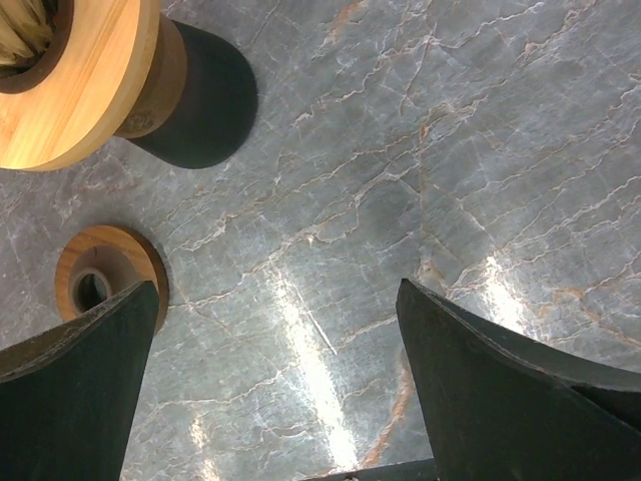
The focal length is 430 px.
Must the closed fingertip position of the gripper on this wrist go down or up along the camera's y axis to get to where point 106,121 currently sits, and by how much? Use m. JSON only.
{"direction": "up", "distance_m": 0.062}

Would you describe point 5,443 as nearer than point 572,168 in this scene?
Yes

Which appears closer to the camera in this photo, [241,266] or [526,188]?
[526,188]

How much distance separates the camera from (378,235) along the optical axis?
0.270 metres

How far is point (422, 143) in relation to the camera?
26.1 cm

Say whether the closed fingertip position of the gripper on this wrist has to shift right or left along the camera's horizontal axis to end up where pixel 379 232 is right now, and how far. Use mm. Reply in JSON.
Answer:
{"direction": "right", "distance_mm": 51}

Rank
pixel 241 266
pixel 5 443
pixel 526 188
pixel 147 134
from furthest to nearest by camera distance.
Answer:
pixel 241 266 → pixel 526 188 → pixel 147 134 → pixel 5 443

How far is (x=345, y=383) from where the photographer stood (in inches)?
11.02

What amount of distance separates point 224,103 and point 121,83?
11.0 centimetres

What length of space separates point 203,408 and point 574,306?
0.247 m

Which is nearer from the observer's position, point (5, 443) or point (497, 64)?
point (5, 443)

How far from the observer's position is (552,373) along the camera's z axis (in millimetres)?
76

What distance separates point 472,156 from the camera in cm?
25.4

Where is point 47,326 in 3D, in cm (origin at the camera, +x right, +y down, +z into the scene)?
(-23.1, 7.3, 34.4)

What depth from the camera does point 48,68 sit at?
15.5 cm

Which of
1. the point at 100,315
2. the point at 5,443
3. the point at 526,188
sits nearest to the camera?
the point at 5,443

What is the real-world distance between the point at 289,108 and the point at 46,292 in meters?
0.255

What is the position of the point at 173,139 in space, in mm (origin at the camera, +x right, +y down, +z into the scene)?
(-85, -58, 243)

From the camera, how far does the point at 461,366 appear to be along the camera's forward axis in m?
0.102

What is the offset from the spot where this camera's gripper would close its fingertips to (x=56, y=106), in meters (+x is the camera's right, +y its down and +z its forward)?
(-0.084, -0.069, 0.006)

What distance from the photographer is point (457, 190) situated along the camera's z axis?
257 mm

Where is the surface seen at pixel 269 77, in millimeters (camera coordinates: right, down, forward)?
(-34, -107, 283)

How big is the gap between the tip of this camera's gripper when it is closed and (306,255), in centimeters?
13.4

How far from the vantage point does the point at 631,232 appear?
0.236 meters

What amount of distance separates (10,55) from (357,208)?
0.626 feet

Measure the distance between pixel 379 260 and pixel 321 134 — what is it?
8.7cm

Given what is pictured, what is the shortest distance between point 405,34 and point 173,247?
20.8cm
